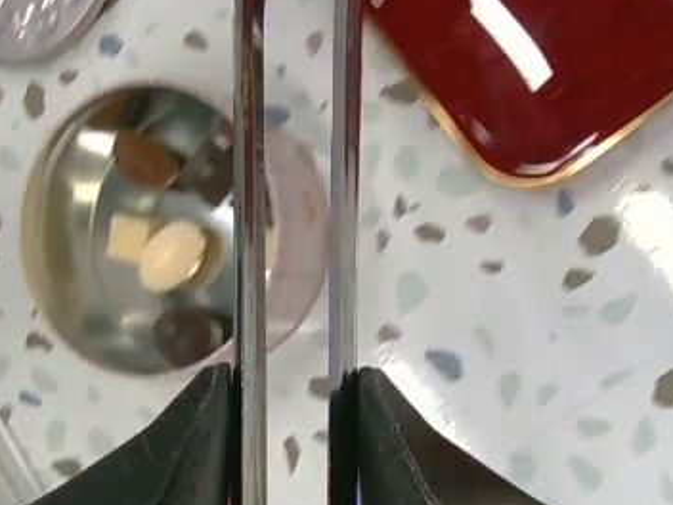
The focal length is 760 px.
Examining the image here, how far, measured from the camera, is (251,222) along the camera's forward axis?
153mm

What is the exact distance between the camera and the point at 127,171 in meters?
0.376

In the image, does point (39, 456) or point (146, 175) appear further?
point (39, 456)

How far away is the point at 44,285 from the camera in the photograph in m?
0.355

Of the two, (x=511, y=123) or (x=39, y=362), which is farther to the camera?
(x=39, y=362)

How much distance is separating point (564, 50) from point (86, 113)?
0.710 ft

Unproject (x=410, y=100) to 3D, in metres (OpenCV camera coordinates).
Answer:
(0.034, -0.071, 0.360)

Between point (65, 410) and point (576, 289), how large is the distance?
0.281 meters

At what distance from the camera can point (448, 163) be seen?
353 millimetres

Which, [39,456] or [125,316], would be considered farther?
[39,456]

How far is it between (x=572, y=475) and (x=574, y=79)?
0.173m

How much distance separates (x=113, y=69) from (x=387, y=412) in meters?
0.349

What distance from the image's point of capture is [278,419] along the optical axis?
37.4cm

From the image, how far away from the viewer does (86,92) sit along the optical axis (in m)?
0.418

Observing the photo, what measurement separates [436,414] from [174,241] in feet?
0.495

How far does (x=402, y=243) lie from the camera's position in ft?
1.175

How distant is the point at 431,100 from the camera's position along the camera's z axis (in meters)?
0.339

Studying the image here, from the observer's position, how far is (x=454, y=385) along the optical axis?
0.348 metres

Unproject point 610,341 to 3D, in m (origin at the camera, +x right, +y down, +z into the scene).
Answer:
(0.118, 0.039, 0.327)

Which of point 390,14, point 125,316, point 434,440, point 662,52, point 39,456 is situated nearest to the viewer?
point 434,440

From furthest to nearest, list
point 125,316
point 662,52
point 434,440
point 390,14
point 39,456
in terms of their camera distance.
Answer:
1. point 39,456
2. point 125,316
3. point 390,14
4. point 662,52
5. point 434,440

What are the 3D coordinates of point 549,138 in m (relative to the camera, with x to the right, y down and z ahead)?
(0.093, -0.049, 0.337)

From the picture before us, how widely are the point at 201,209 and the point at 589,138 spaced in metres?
0.182
